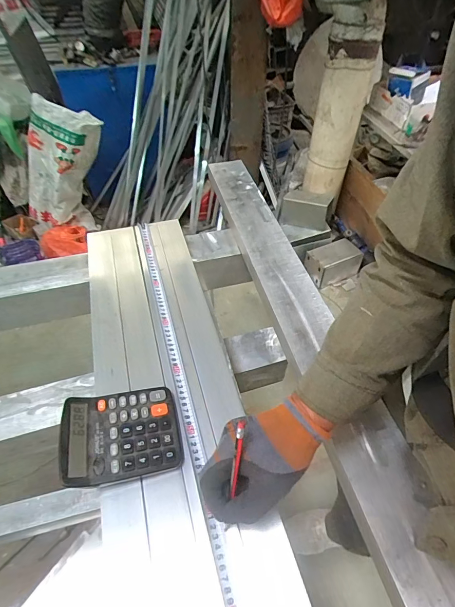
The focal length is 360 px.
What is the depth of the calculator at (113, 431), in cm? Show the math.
Endpoints: (59, 437), (181, 437)
True span ~ 16.1 cm
Span in pixels = 181 - 59 = 122 px
Depth = focal length * true span / span in pixels = 360 * 16.1 / 122 = 47.5 cm
